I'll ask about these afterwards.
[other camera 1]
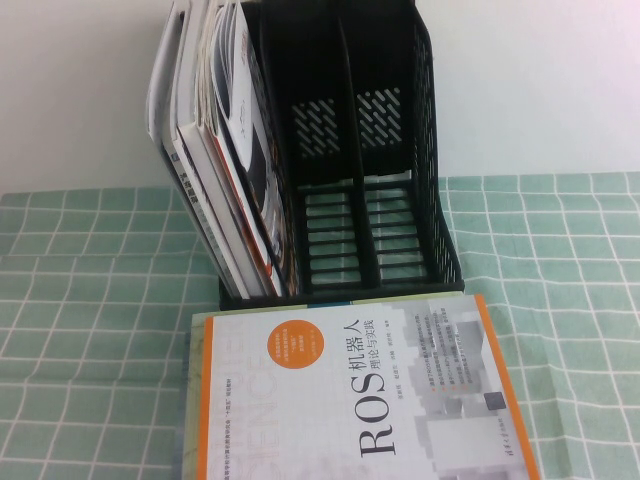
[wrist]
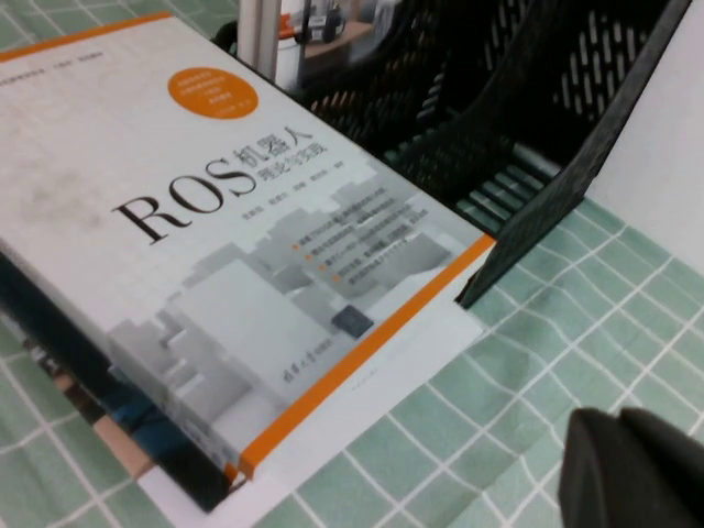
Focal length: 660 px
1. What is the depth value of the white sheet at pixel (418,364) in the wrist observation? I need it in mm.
Approximately 366 millimeters
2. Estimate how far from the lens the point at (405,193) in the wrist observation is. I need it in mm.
Approximately 373 millimeters
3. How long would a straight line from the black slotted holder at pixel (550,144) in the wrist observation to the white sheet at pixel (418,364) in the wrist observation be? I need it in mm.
Approximately 334 millimeters
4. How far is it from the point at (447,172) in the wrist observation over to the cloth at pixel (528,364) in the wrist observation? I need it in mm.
Approximately 160 millimeters
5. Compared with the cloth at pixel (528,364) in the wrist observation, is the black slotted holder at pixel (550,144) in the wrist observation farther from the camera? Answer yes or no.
Yes
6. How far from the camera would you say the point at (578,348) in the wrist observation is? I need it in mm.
Approximately 479 millimeters
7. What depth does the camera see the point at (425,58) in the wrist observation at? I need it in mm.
Approximately 563 millimeters
